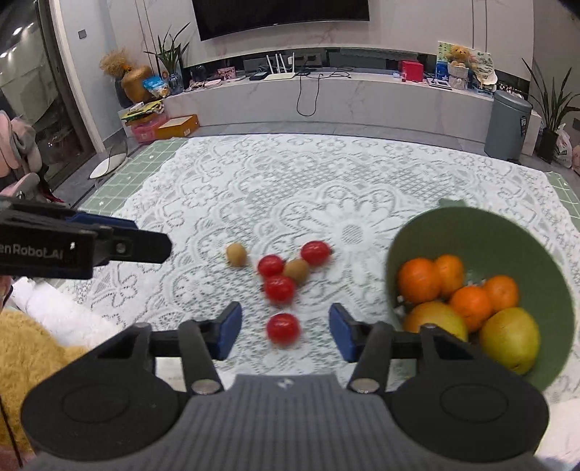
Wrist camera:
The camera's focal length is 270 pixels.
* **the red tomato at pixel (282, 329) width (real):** 32 mm
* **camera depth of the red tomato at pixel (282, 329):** 239 mm
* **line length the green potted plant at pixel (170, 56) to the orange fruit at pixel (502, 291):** 2425 mm
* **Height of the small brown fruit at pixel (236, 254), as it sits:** 23 mm
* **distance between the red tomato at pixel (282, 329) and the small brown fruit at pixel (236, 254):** 116 mm
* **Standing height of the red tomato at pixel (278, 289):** 25 mm
